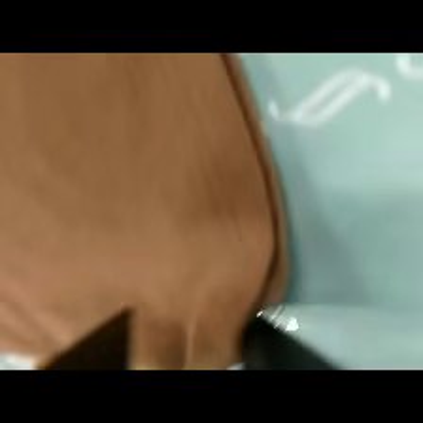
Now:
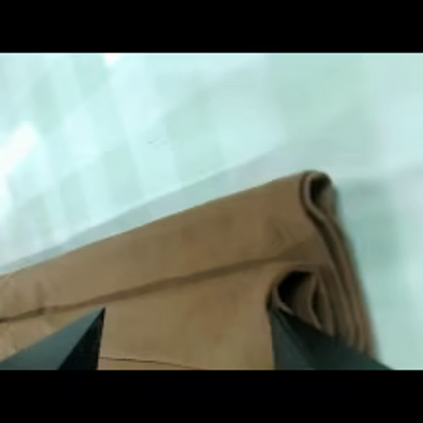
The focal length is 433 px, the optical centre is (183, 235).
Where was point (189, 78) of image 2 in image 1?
out of view
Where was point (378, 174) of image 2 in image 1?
out of view
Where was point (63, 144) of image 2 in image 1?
out of view
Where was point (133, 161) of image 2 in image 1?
out of view
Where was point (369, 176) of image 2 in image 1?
out of view
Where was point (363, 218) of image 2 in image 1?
out of view
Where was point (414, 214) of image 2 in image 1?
out of view
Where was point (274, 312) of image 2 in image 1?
on the gripper
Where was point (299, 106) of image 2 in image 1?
out of view
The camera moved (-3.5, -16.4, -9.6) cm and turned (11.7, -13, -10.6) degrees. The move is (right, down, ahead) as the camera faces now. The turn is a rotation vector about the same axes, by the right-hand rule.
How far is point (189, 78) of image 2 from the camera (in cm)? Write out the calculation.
Match in image 1: out of view, so can't triangulate
Depth ≈ 23.5 cm
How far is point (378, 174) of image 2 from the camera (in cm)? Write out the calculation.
Match in image 1: out of view, so can't triangulate
Depth ≈ 17.3 cm
